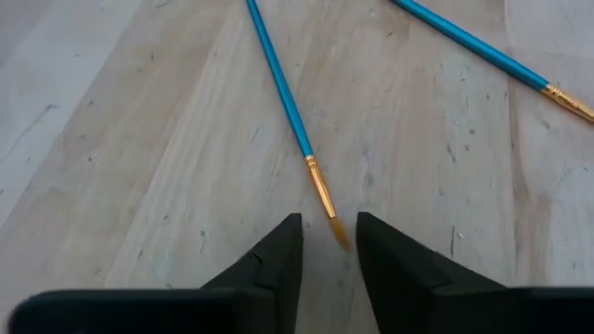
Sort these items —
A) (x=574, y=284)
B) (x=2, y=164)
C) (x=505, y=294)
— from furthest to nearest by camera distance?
(x=2, y=164), (x=574, y=284), (x=505, y=294)

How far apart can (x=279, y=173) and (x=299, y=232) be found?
0.030 m

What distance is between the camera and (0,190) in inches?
4.57

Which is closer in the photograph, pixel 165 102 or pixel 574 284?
pixel 574 284

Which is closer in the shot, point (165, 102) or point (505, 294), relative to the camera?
point (505, 294)

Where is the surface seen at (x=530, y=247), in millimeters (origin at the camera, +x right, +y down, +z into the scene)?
(79, 26, 102)

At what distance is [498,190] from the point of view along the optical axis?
0.109m

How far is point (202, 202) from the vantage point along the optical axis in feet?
0.367

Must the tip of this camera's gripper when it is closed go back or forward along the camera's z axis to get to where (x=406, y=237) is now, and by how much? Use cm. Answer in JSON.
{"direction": "back", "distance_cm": 2.8}

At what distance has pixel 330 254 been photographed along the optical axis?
0.105 meters

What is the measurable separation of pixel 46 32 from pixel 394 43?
0.165 metres

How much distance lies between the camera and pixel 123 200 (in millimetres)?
113

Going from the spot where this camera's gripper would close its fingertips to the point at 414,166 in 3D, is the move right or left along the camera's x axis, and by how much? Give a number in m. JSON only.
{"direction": "right", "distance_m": 0.034}

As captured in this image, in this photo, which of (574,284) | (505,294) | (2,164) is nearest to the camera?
(505,294)

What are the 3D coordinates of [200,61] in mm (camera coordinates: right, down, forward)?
(-44, -48, 134)

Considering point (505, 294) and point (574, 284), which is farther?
point (574, 284)

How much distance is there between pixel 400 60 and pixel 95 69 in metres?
0.137

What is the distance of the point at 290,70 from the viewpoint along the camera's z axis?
5.16 inches

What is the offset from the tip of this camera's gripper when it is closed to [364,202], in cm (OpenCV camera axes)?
(1.4, -0.7, 0.0)

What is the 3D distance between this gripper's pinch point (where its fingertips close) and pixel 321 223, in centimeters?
0.3

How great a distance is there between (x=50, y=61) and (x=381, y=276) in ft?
0.550

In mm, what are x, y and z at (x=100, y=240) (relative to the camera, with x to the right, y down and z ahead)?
(-72, 26, 108)

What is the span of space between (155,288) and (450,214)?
10.7cm

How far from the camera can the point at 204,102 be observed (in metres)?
0.127

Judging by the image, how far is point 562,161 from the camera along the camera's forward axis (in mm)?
112

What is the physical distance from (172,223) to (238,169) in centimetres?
3.1

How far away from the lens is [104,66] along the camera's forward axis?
0.135m
